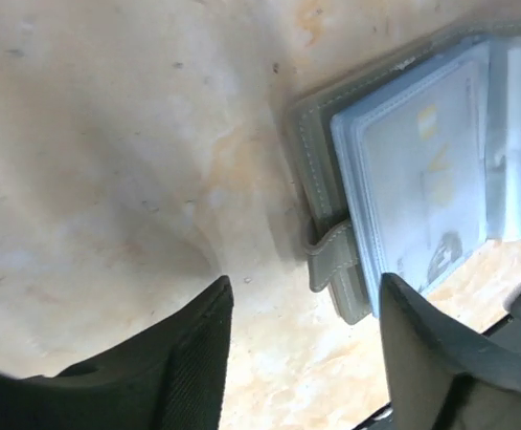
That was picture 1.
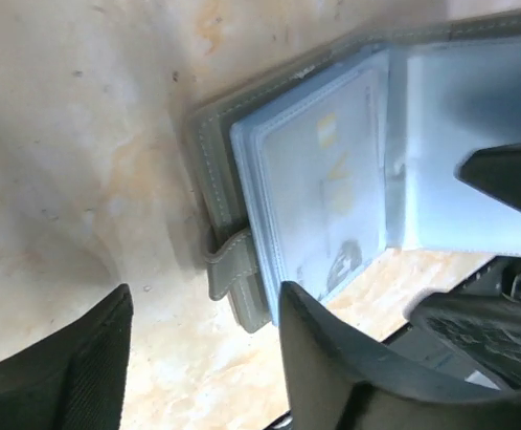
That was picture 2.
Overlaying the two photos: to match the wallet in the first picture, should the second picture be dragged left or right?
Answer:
Right
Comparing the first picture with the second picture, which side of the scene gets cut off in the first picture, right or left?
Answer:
Right
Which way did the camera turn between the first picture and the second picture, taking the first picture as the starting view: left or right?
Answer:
Right
